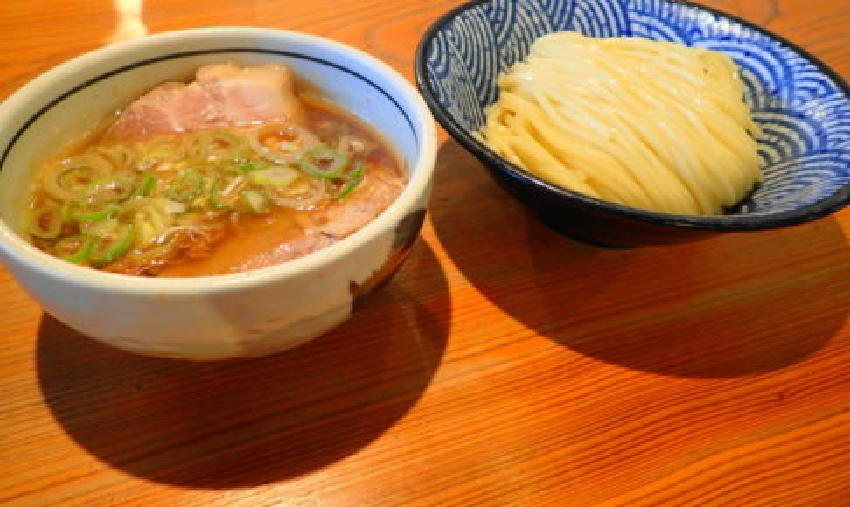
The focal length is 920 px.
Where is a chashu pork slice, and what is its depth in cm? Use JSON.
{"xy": [212, 102], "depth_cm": 36.5}
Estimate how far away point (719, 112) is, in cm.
40.8
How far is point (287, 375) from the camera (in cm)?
32.9
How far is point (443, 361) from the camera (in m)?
0.337
